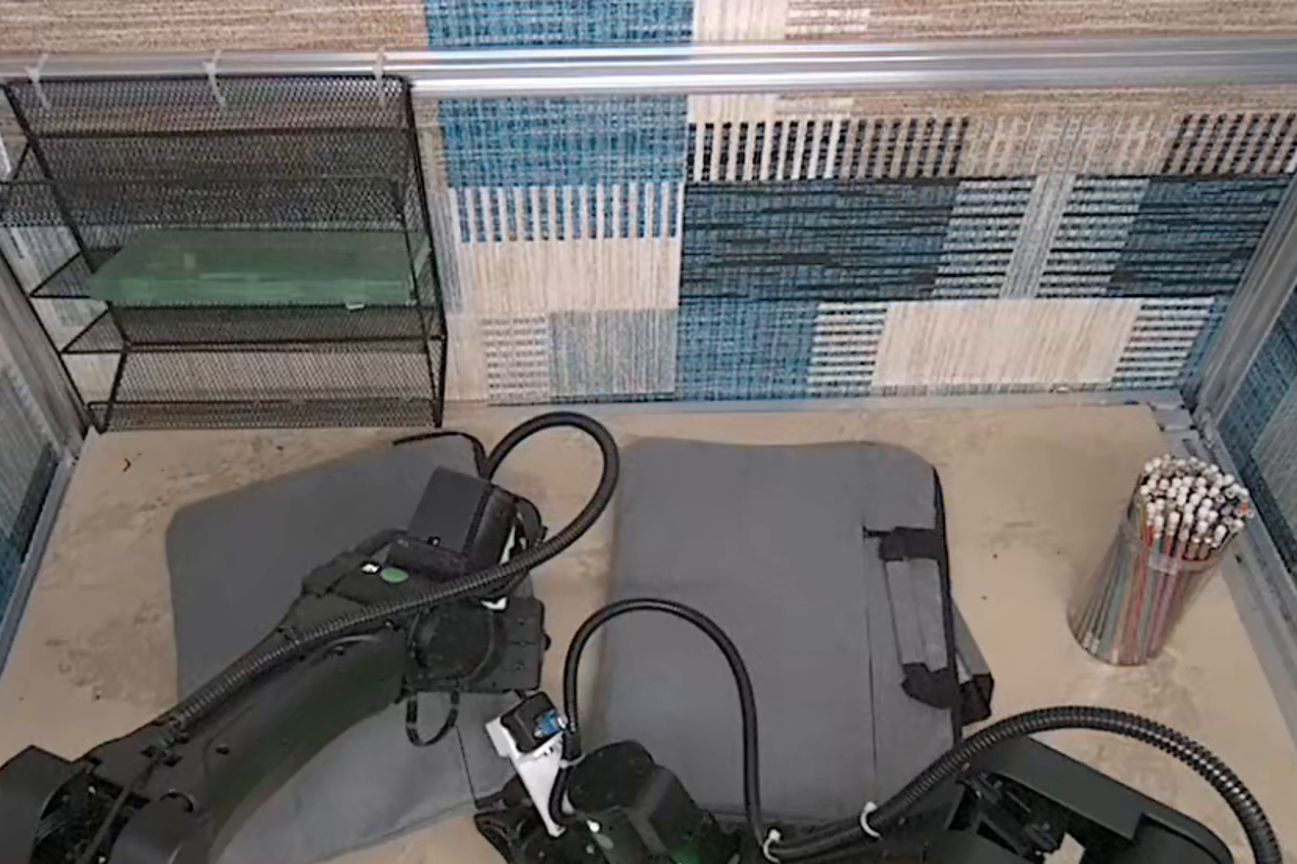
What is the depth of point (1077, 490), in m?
1.19
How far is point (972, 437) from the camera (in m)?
1.22
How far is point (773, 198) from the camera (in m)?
1.09
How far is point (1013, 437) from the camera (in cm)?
122.2
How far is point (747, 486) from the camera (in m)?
1.14
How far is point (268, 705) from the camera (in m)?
0.55
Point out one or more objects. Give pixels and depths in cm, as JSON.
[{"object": "cup of pencils", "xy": [1182, 515], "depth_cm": 90.0}, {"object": "green tray on shelf", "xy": [263, 271], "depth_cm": 95.1}, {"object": "black wire mesh shelf", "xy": [207, 251], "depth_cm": 99.6}]
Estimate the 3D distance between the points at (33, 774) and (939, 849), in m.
0.40
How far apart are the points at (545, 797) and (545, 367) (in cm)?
55.0
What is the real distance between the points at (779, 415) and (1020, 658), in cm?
36.5
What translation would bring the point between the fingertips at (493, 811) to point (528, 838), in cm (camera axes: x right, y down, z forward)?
3.3, -0.6, -10.0
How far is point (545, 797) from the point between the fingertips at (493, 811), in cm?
12.2
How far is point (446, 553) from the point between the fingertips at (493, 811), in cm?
28.7
